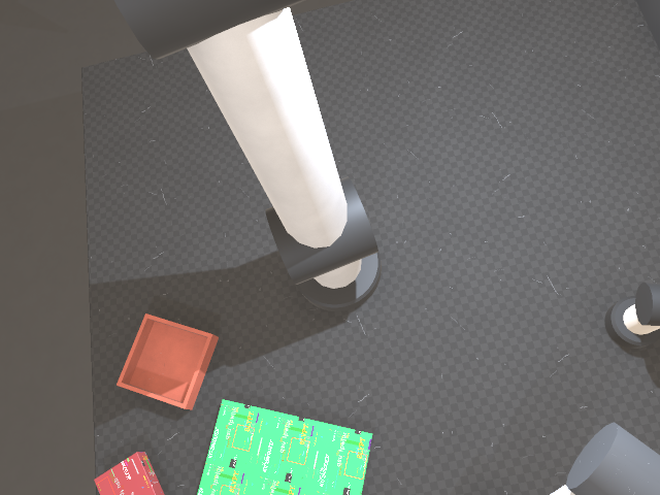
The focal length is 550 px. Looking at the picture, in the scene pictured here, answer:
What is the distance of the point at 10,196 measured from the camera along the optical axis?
2.101m

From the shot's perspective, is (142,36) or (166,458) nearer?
(142,36)

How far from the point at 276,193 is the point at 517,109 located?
1.845 ft

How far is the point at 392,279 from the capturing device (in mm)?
877

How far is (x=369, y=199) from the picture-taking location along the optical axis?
92.7 centimetres

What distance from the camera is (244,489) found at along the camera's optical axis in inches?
31.22

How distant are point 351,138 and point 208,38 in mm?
611

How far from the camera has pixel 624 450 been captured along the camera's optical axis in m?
0.443

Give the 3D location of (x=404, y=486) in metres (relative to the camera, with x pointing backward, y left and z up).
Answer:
(-0.780, -0.105, -0.336)

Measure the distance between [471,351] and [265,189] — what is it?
43.2 centimetres

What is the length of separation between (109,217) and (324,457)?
554 millimetres

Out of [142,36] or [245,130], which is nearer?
[142,36]

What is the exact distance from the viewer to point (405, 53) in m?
1.009

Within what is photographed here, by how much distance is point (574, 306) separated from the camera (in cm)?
82.7

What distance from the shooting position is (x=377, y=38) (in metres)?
1.028

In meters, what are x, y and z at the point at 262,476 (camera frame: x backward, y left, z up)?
(-0.795, 0.097, -0.330)

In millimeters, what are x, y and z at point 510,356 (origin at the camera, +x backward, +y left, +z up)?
(-817, -267, -161)

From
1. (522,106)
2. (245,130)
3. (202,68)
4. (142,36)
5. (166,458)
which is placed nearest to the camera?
(142,36)

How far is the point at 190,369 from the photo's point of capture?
2.857ft

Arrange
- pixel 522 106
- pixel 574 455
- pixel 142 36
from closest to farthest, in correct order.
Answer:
pixel 142 36 < pixel 574 455 < pixel 522 106

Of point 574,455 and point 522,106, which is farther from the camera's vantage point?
point 522,106

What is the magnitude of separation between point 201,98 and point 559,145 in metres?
0.641

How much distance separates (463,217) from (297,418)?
1.338 feet
